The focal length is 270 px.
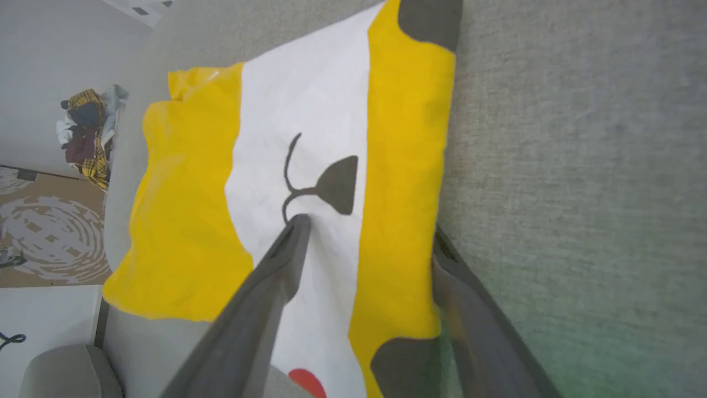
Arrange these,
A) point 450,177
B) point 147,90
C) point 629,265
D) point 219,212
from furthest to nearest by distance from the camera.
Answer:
point 147,90
point 219,212
point 450,177
point 629,265

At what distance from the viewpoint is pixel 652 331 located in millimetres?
61

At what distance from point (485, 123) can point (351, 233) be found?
2.28 inches

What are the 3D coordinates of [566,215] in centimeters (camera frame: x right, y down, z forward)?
(5.8, 0.5, 7.3)

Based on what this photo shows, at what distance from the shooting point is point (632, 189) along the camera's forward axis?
0.215 feet

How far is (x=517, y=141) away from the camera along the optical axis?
8.1 cm

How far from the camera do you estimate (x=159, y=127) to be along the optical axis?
0.20 m

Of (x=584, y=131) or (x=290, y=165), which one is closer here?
(x=584, y=131)

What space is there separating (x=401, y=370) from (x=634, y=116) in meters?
0.10

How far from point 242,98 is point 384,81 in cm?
8.8

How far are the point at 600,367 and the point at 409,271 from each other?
0.176 ft

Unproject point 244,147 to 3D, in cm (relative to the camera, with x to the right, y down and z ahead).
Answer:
(-5.6, -2.5, 14.0)

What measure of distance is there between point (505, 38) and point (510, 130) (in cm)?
3.1

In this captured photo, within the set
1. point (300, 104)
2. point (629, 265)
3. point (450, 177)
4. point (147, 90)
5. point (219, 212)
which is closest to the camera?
point (629, 265)

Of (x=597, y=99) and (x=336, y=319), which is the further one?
(x=336, y=319)

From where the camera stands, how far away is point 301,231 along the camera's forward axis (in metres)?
0.10

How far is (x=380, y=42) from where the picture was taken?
0.317ft

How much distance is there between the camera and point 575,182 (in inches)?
2.85

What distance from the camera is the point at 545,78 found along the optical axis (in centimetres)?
7.9

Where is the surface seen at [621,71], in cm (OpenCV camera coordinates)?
(7.0, -3.3, 6.8)

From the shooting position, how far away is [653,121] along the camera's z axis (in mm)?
64

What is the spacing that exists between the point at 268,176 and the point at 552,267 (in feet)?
0.37

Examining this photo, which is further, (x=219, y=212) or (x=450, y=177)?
(x=219, y=212)
